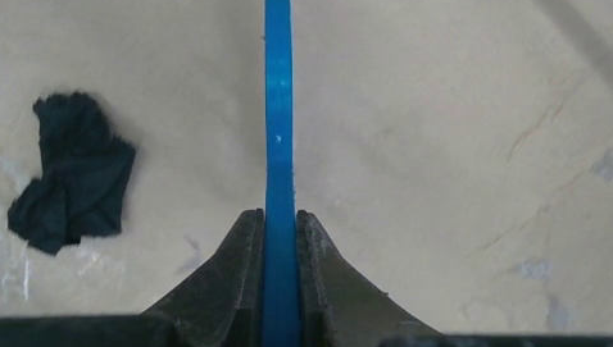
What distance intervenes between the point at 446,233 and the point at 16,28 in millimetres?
230

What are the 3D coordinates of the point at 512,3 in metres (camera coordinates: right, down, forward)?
(0.103, -0.086, 0.279)

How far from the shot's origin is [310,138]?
0.27 meters

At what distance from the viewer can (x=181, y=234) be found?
0.27 meters

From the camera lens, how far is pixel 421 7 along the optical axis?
0.27 meters

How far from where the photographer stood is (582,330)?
13.36 inches

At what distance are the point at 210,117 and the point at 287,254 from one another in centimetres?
14.8

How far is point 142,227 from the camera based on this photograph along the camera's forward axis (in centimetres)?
26.0

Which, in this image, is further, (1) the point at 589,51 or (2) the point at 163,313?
(1) the point at 589,51

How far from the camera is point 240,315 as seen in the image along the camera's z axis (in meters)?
0.08

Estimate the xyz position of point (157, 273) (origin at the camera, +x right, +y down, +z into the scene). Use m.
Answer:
(-0.072, 0.048, 0.267)

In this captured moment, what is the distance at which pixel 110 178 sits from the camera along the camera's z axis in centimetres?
24.3

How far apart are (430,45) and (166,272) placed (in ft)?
0.56

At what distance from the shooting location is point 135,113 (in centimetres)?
24.7

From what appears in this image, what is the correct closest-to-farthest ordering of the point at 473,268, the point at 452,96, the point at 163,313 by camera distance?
the point at 163,313 → the point at 452,96 → the point at 473,268

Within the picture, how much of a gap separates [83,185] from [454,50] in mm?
187

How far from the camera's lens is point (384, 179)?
285mm

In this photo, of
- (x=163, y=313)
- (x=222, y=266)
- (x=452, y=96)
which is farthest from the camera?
(x=452, y=96)

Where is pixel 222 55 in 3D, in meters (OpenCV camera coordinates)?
(-0.039, -0.054, 0.251)

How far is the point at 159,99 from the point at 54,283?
0.10m

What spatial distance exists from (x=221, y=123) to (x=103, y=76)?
5.6 cm

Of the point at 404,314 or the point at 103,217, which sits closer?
the point at 404,314
